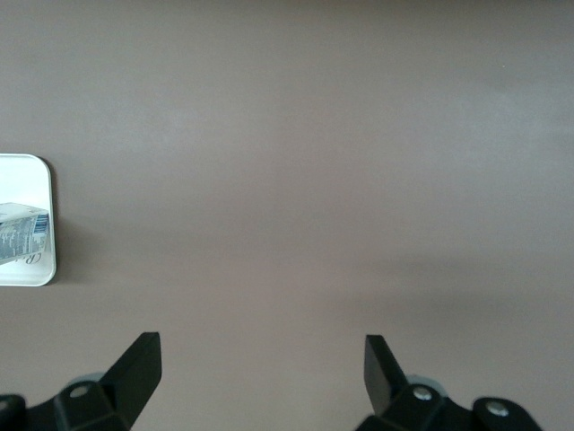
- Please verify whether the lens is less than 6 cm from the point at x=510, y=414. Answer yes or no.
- no
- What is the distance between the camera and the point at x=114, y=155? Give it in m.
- 0.565 m
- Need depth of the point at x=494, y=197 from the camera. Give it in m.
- 0.567 m
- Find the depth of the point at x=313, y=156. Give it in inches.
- 22.1 in
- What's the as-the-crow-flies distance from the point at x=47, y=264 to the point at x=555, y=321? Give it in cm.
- 87.3 cm
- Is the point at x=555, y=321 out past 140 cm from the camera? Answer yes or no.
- no
